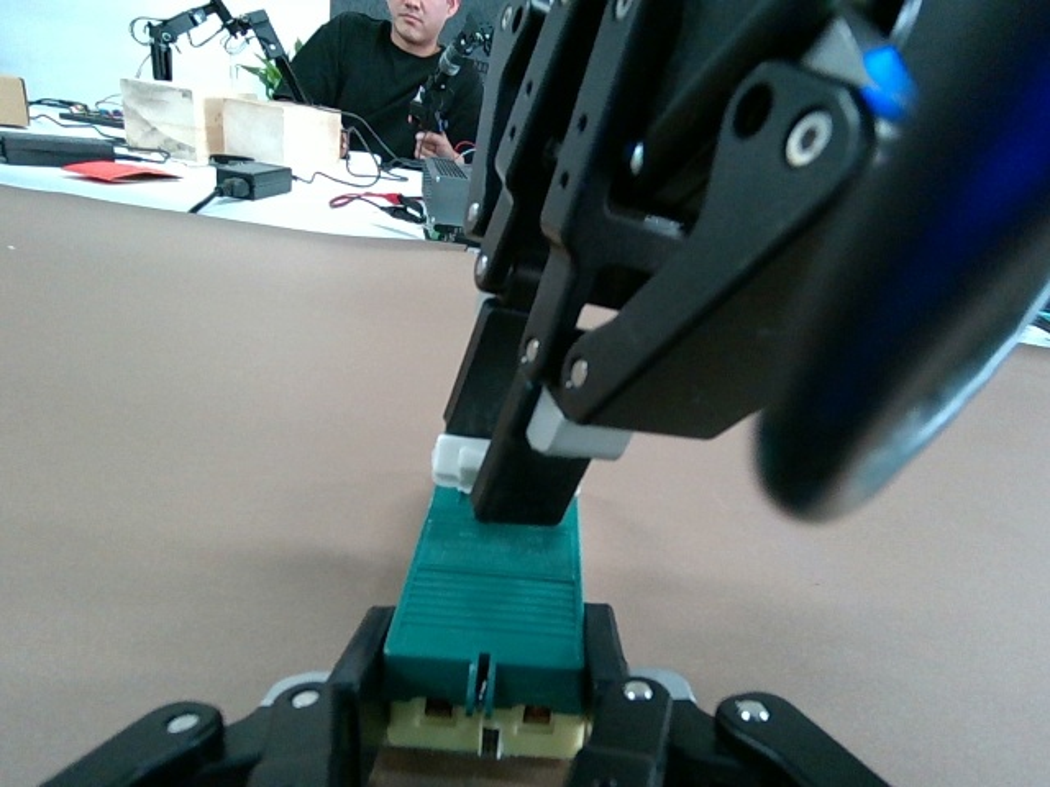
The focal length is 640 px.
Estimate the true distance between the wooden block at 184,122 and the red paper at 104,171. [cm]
27.3
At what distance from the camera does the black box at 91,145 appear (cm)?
76.3
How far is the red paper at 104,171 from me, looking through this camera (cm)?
69.7
